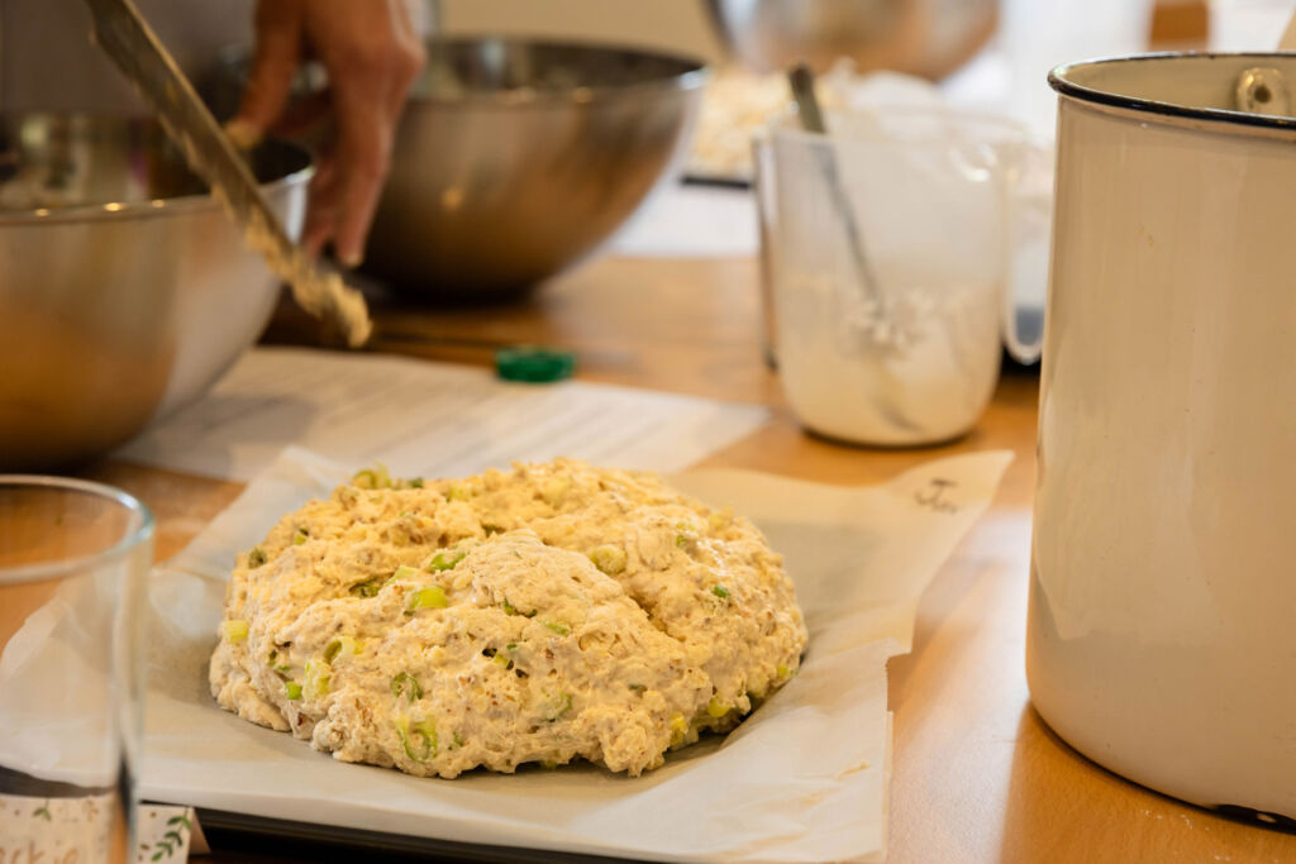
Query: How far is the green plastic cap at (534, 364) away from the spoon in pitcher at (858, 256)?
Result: about 211mm
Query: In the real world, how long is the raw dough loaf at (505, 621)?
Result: about 204mm
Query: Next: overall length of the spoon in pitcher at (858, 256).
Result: about 184mm
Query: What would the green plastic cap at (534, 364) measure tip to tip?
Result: about 43mm
